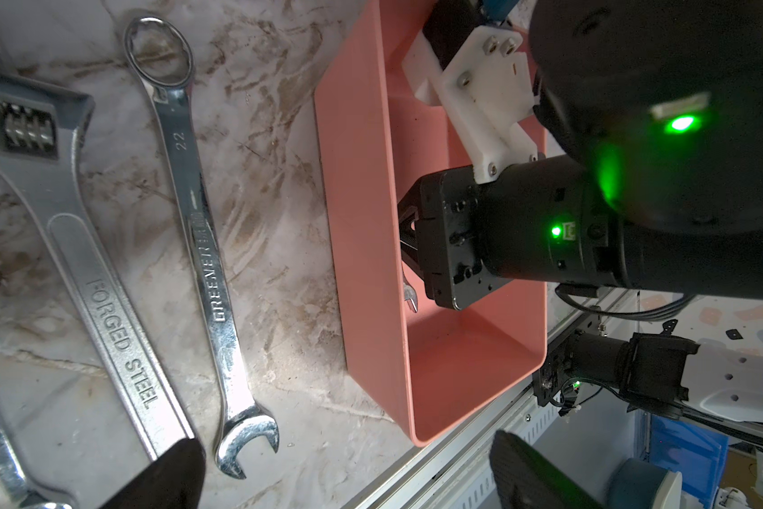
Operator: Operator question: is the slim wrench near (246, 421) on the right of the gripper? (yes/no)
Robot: No
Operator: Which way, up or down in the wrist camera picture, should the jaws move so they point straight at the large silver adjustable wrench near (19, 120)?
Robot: Up
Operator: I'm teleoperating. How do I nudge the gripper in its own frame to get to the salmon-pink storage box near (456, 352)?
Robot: Right: 0.100 meters, then down: 0.095 meters, then forward: 0.158 meters
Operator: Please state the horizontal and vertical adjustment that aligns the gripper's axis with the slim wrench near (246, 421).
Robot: Left: 0.068 meters, then down: 0.085 meters
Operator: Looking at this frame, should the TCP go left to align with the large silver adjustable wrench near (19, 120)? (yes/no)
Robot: Yes
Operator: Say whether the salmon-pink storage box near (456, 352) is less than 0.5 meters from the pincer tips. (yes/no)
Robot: Yes
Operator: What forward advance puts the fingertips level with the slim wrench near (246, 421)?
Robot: Roughly 0.079 meters
